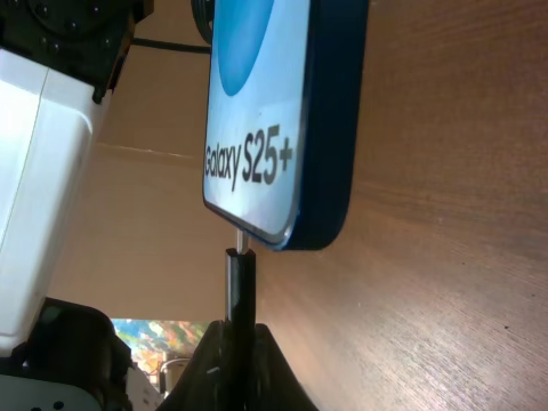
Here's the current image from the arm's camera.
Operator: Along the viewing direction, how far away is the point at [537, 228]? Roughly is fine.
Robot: about 279 millimetres
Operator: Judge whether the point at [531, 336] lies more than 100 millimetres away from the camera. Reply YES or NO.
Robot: YES
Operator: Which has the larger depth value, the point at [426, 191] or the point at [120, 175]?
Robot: the point at [120, 175]
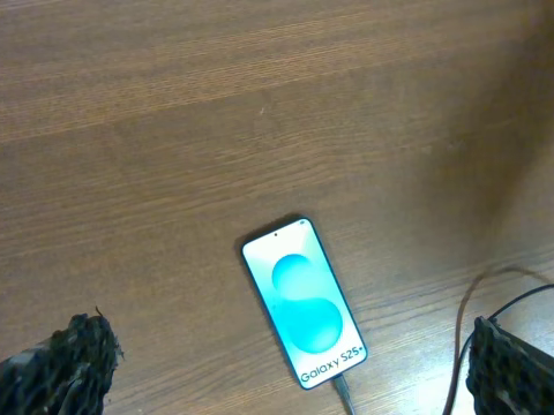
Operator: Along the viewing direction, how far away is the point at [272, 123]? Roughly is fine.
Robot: about 382 millimetres
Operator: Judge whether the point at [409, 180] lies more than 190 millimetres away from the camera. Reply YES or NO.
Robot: YES
